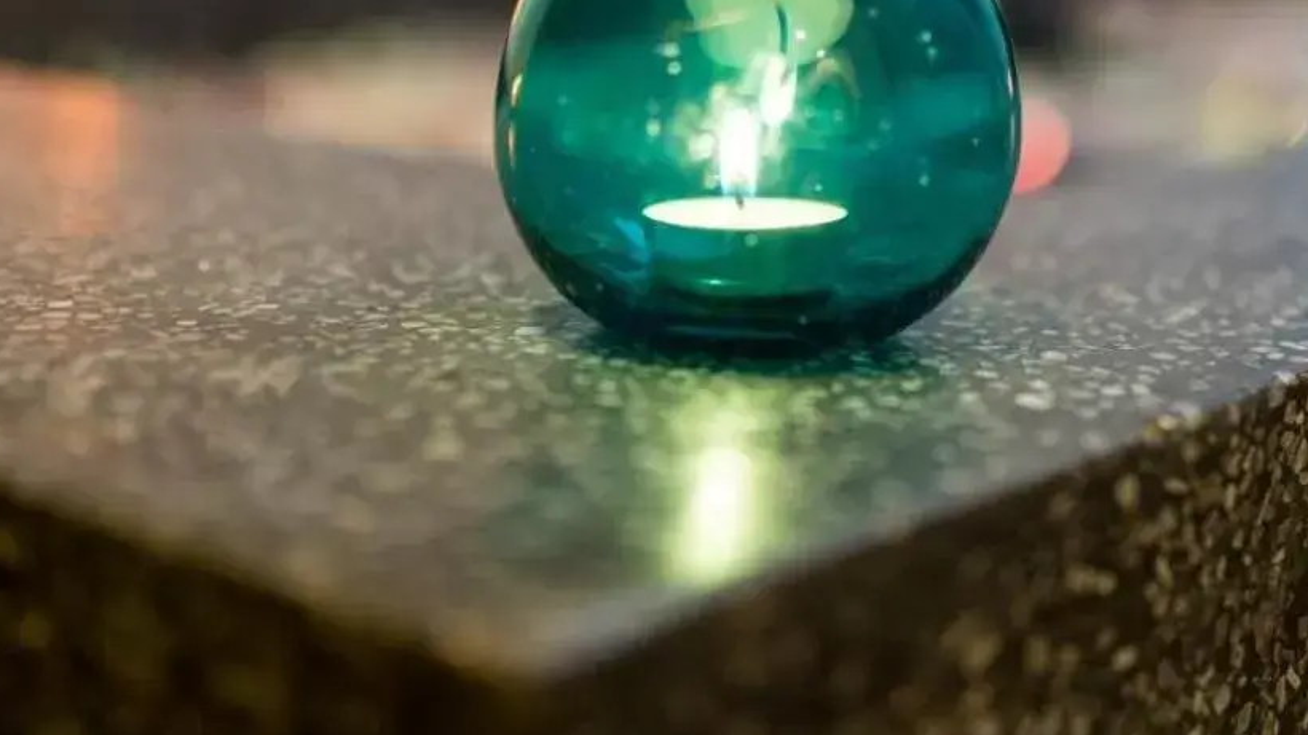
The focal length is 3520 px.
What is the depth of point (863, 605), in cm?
52.5
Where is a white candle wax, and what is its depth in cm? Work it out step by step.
Location: (742, 212)
Edge pixels: (642, 212), (844, 214)
Size in pixels = sqrt((844 - 642)^2 + (214 - 212)^2) = 202 px
Actual size: about 3.5 cm
Distance = focal length * actual size / size in pixels = 3520 * 3.5 / 202 = 61.0 cm
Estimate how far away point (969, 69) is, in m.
0.625
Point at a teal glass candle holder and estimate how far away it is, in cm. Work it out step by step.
Location: (756, 117)
Edge pixels: (498, 96), (1013, 133)
Size in pixels = sqrt((1013 - 498)^2 + (133 - 96)^2) = 516 px
Actual size: about 9.0 cm
Distance = focal length * actual size / size in pixels = 3520 * 9.0 / 516 = 61.4 cm
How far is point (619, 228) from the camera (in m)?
0.617
